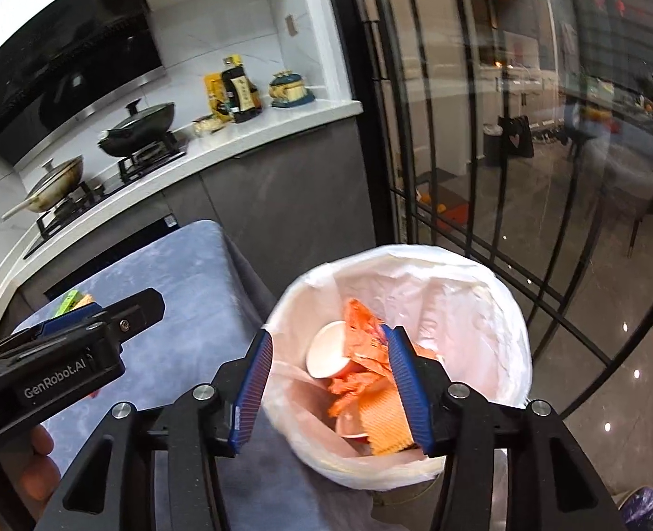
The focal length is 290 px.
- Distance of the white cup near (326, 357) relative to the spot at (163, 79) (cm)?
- I'd say 130.4 centimetres.
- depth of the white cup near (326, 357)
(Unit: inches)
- 13.3 inches from the camera.
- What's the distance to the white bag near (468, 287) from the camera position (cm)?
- Roughly 28.4 centimetres.
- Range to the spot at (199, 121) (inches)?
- About 36.1 inches from the camera.
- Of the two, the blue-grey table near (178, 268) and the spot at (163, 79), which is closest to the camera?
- Looks like the blue-grey table near (178, 268).
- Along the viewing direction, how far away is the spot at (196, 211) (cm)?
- It's about 78.4 centimetres away.
